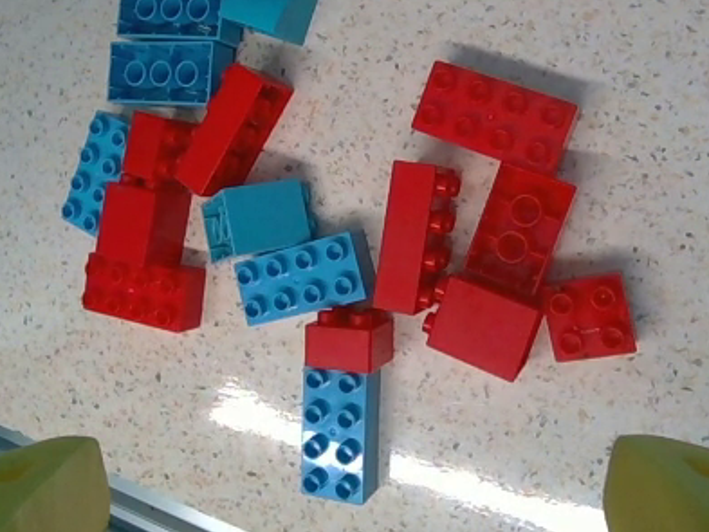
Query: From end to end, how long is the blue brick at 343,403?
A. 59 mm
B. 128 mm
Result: A.
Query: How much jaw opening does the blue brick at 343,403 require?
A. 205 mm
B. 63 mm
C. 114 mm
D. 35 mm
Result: D.
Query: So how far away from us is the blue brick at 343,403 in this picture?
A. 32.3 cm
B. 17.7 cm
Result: A.
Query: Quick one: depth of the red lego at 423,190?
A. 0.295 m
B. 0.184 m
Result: A.
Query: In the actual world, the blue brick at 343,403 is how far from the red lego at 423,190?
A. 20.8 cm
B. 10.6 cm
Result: B.
